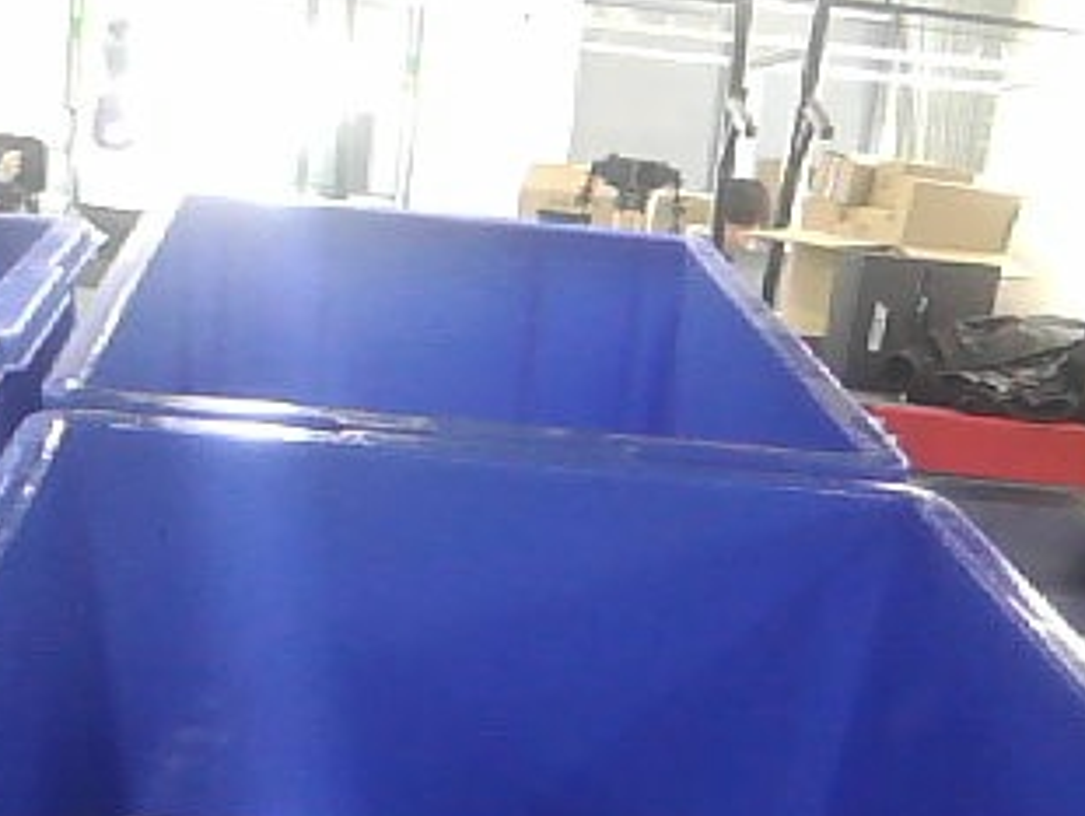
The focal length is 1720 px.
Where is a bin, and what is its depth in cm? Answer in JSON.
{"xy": [337, 313], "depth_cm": 106.8}
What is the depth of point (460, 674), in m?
0.680
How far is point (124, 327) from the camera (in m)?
0.782
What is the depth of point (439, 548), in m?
0.660
